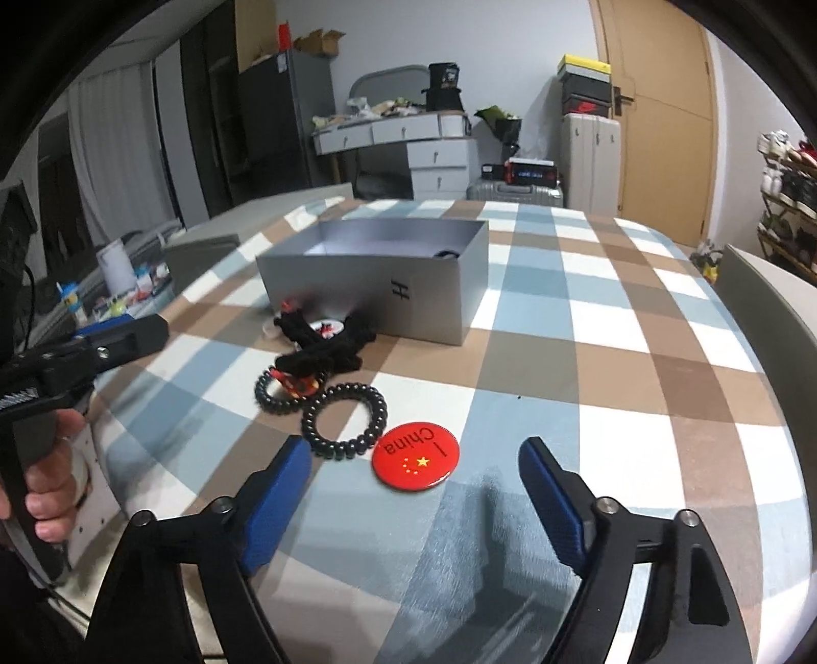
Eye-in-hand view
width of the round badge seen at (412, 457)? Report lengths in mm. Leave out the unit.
43
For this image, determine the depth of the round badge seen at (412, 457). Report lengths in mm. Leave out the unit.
146
